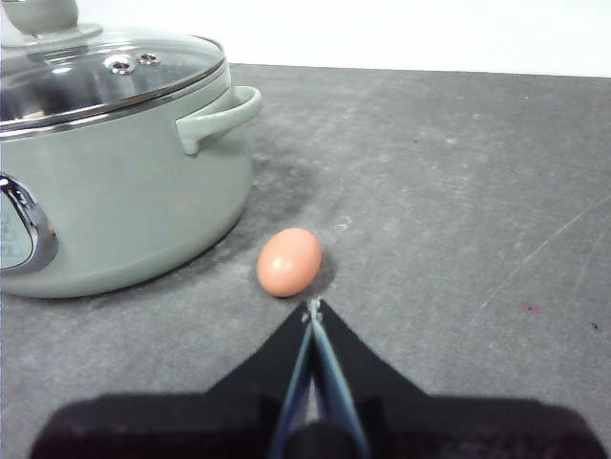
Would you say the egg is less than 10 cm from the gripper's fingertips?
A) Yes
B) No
B) No

